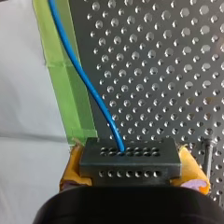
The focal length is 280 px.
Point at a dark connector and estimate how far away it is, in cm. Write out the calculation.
Location: (129, 162)
Edges: (79, 161), (179, 161)
Apparent size = 179 − 79 = 100 px
True size ≈ 4.2 cm
Depth = focal length × true size ÷ apparent size = 280 × 4.2 ÷ 100 = 11.8 cm
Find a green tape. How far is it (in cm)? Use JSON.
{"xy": [67, 84], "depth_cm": 38.1}
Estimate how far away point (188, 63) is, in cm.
32.0
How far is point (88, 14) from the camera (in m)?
0.333
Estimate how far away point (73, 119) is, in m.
0.401
